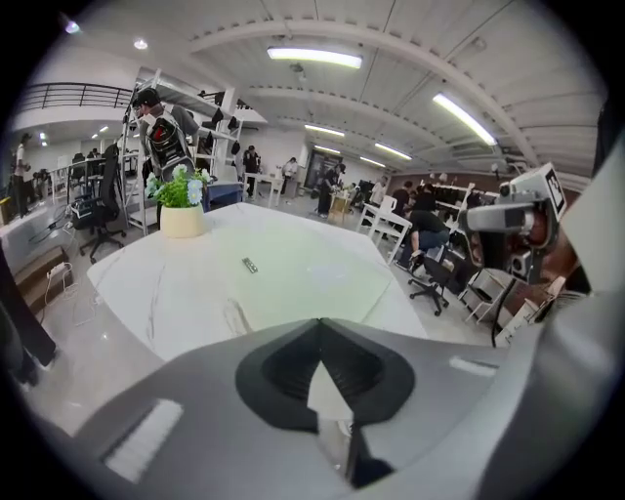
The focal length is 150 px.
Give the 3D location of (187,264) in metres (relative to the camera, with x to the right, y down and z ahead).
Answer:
(-0.261, 0.033, 0.241)

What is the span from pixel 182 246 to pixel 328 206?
4.04 m

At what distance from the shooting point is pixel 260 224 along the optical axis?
1.704ft

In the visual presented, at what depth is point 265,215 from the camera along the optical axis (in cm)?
62.8

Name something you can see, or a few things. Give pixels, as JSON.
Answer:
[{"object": "folder", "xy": [307, 271]}]

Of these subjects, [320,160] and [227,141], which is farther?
[320,160]

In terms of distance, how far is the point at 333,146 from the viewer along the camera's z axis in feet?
16.75

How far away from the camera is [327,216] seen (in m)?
4.12

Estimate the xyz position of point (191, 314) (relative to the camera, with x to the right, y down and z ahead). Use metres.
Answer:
(-0.176, 0.096, 0.162)

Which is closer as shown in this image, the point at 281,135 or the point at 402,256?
the point at 402,256

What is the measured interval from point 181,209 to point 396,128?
175.99 inches

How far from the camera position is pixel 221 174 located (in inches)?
97.16

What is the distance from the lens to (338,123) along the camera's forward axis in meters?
3.67

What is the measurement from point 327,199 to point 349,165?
8.684 ft

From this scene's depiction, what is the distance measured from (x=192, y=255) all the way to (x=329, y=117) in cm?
496.3

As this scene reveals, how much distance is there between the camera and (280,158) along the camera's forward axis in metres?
5.04

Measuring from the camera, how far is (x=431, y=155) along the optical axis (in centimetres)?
330.6

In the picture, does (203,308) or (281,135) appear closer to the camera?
(203,308)
